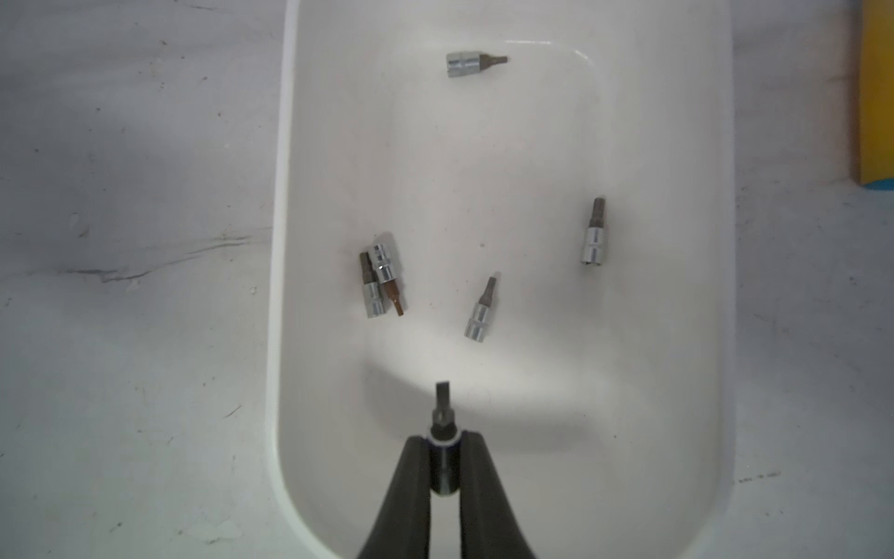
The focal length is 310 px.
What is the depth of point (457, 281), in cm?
17.6
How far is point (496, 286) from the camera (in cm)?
17.5
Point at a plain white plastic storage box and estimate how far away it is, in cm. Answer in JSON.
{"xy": [470, 166], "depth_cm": 17.8}
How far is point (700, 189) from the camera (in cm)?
11.7
